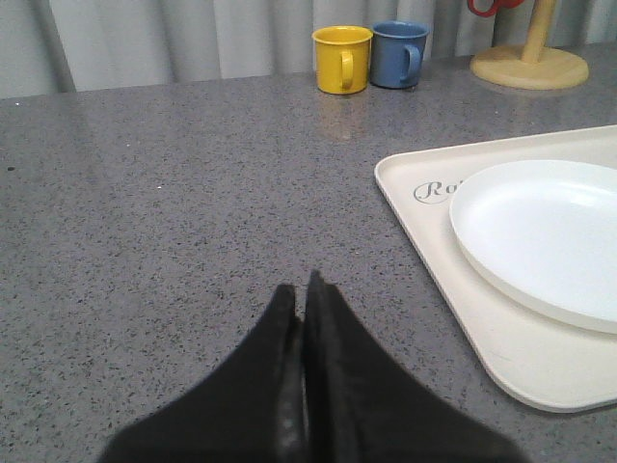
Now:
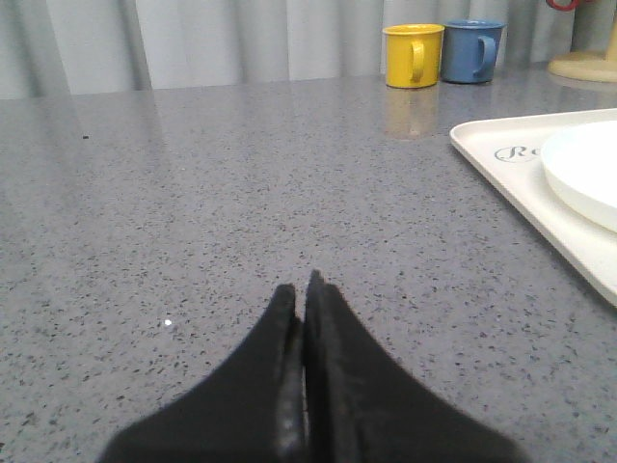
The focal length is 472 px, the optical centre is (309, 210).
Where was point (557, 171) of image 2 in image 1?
[464, 220]
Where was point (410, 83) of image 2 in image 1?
[340, 90]
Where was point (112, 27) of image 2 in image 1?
[25, 28]
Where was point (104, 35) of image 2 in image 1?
[18, 37]
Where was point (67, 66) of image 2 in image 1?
out of view
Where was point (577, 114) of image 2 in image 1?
[488, 143]
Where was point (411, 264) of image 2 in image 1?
hidden
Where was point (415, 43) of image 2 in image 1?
[344, 54]
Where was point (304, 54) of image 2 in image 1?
[235, 52]
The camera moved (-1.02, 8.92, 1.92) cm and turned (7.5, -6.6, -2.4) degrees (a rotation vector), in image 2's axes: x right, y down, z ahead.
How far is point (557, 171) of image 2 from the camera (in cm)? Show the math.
Match in image 1: (464, 220)
Lens distortion: small
Without the rotation = (464, 220) rotated by (-7.5, 6.6, 2.4) degrees = (527, 292)
Disparity in y = 292 - 171 = 121 px
Pixels from centre = 292 - 210 = 82 px
Depth = (focal length * move down - pixels from centre * move ahead) / disparity = (472 * 8.92 - 82 * 1.92) / 121 = (4210.24 - 157.44) / 121 = 4052.8 / 121 = 33.5 cm
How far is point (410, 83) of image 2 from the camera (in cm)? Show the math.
Match in image 1: (340, 90)
Lens distortion: small
Without the rotation = (340, 90) rotated by (-7.5, 6.6, 2.4) degrees = (398, 155)
Disparity in y = 155 - 83 = 72 px
Pixels from centre = 155 - 210 = -55 px
Depth = (focal length * move down - pixels from centre * move ahead) / disparity = (472 * 8.92 - (-55) * 1.92) / 72 = (4210.24 - (-105.6)) / 72 = 4315.84 / 72 = 59.9 cm
